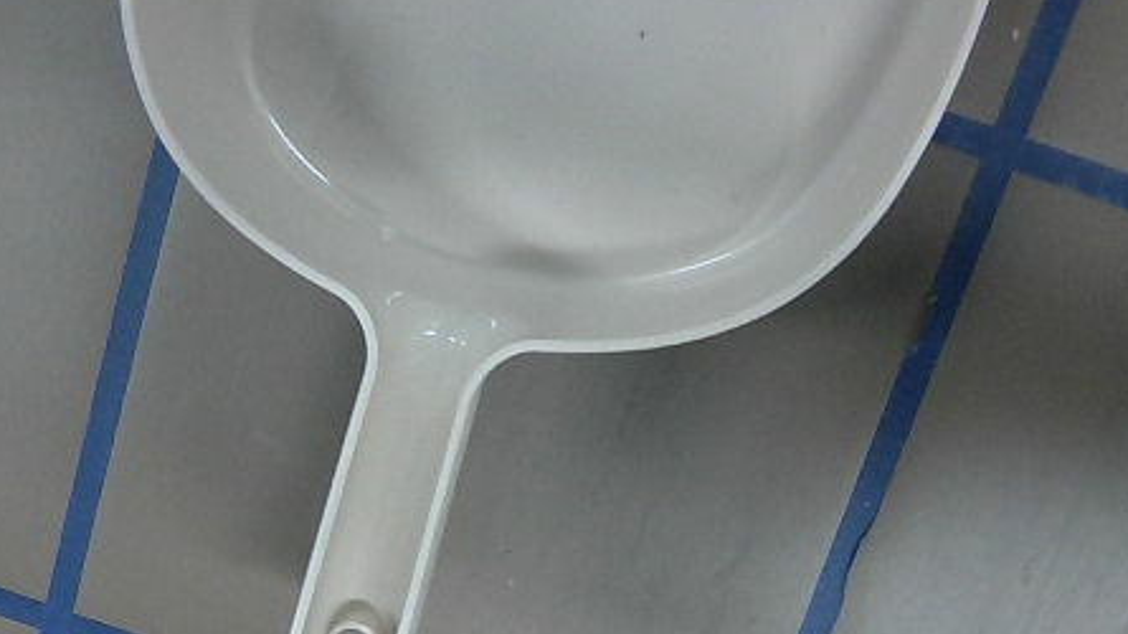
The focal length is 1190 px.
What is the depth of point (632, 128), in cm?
35.5
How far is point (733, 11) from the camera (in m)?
0.346
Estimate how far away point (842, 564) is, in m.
0.377
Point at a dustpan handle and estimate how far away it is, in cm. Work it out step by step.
Pixel: (381, 531)
Opposite edges: (314, 548), (427, 579)
Size in the image = sqrt((427 - 314)^2 + (579 - 548)^2) = 117 px
True size ≈ 3.0 cm
Depth = focal length * true size / size in the image = 1190 * 3.0 / 117 = 30.5 cm
